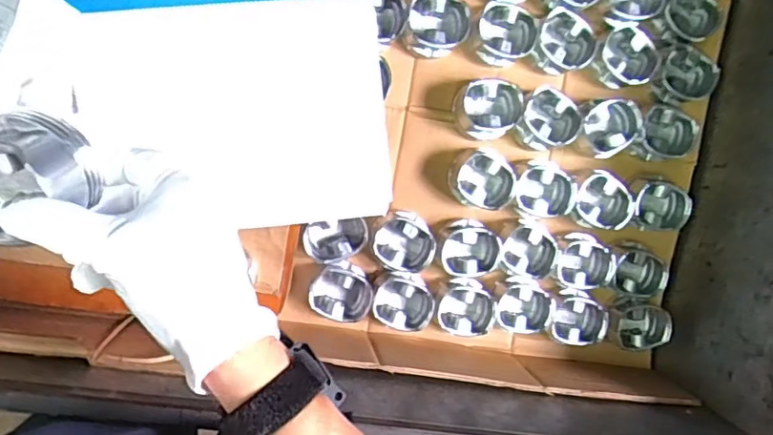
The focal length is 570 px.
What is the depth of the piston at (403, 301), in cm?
72.6
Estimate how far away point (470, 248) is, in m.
0.70
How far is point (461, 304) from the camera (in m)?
0.72
